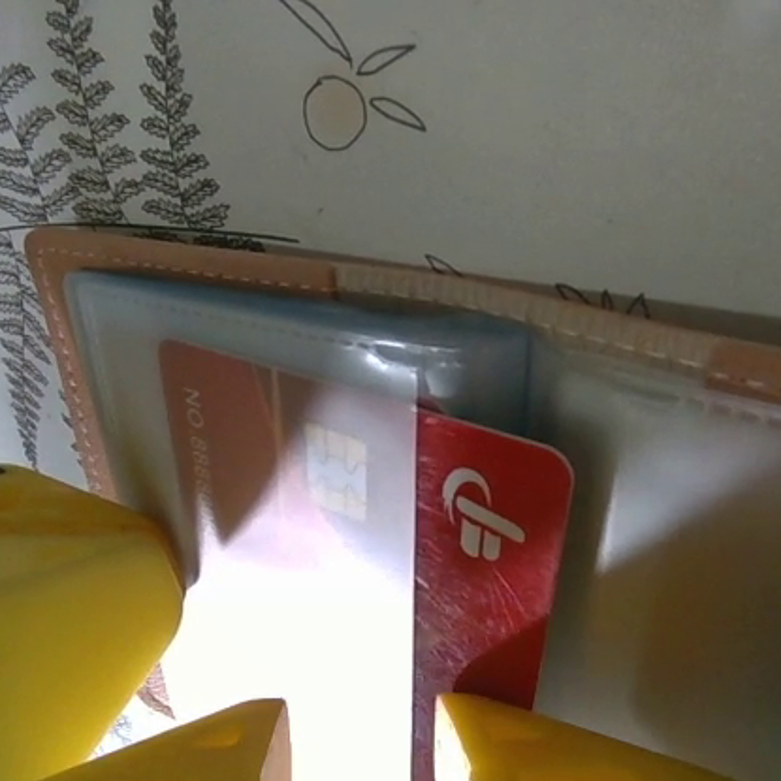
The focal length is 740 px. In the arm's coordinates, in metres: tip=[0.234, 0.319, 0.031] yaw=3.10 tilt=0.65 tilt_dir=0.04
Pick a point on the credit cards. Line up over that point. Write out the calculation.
Credit cards: at (492, 567)
Spot straight below the gripper: (396, 696)
Error right in the image ≈ 0.012 m
Error up in the image ≈ 0.027 m
Image right, in the arm's axes = (cos(yaw), sin(yaw)) = (cos(3.10), sin(3.10)) = (-0.999, 0.042)
Image up, in the arm's axes = (-sin(yaw), cos(yaw)) = (-0.042, -0.999)
Move = error right × image right + error up × image up = 0.012 × (-0.999, 0.042) + 0.027 × (-0.042, -0.999) = (-0.013, -0.026) m
Goal = tip + move = (0.234, 0.319) + (-0.013, -0.026) = (0.221, 0.293) m
Distance to move = √((-0.013)² + (-0.026)²) = 0.029 m
Lined up to begin with (within 0.02 m)? 0.029 ≥ 0.02, so no
